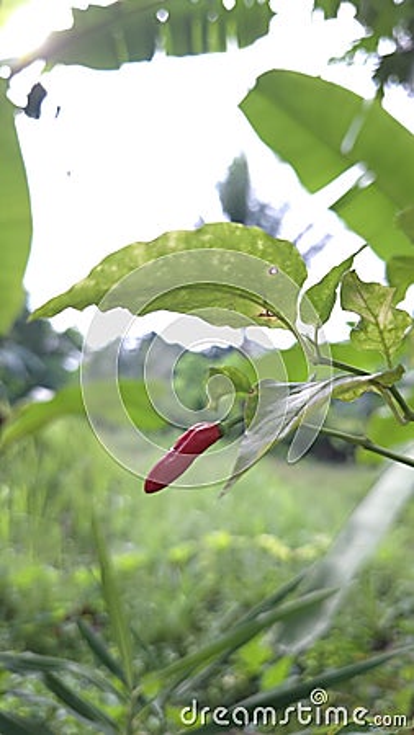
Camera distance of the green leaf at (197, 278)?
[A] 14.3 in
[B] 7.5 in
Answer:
[A] 14.3 in
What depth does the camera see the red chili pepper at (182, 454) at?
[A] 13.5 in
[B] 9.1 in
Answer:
[A] 13.5 in
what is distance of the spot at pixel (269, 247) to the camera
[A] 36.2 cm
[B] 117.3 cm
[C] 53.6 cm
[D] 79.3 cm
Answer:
[A] 36.2 cm
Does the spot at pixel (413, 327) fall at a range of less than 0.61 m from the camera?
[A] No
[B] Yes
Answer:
[B] Yes
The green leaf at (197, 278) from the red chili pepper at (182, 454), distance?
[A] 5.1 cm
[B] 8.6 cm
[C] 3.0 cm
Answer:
[A] 5.1 cm
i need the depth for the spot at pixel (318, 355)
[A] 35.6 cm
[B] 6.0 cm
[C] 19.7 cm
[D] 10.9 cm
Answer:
[A] 35.6 cm
